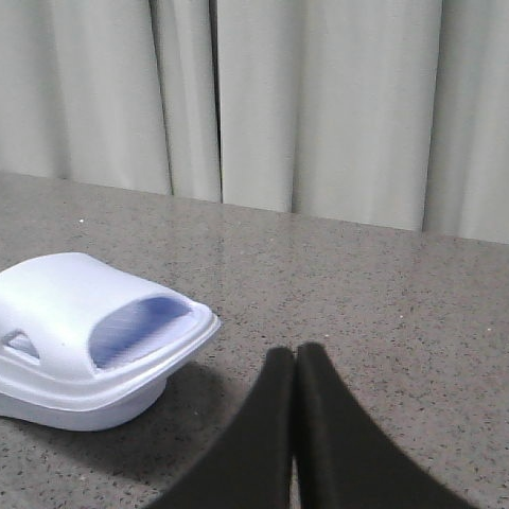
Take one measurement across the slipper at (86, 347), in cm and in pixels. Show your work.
Physical size: about 10.5 cm
Endpoints: (86, 255), (86, 429)
Apparent size = 429 - 255 = 174 px
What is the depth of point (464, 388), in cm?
37.6
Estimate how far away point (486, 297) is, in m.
0.498
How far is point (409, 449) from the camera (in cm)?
32.1
